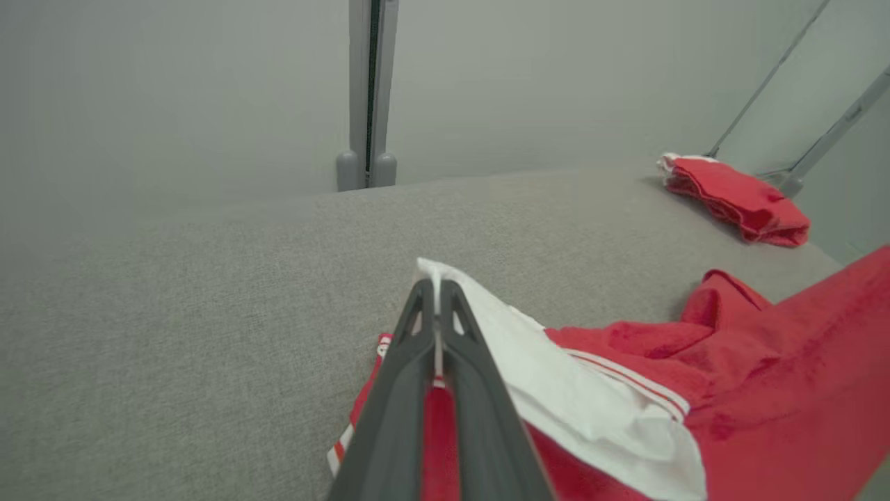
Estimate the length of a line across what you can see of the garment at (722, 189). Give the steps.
Physical span ≈ 19.5 cm
Endpoints: (668, 154), (804, 242)
Span in pixels = √((804 − 668)² + (242 − 154)²) = 162 px
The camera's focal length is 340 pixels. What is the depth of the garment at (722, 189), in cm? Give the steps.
Depth = focal length × physical span / span in pixels = 340 × 19.5 / 162 = 40.9 cm
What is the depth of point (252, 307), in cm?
21.0
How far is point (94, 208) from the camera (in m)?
0.481
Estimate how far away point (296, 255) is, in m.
0.249
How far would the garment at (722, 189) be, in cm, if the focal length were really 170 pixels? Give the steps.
Depth = focal length × physical span / span in pixels = 170 × 19.5 / 162 = 20.5 cm
